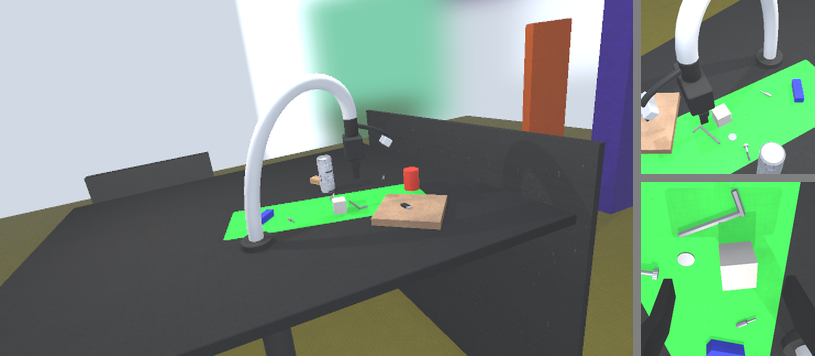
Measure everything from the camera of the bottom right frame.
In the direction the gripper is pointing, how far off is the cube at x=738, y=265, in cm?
6.7 centimetres.
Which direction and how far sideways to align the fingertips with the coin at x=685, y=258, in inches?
Left 1.8 inches.
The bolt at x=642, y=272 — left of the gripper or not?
Yes.
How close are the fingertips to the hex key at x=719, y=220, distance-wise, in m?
0.102 metres.
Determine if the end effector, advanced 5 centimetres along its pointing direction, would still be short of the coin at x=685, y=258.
Yes.
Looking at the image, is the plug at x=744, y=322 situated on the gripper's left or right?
Right.
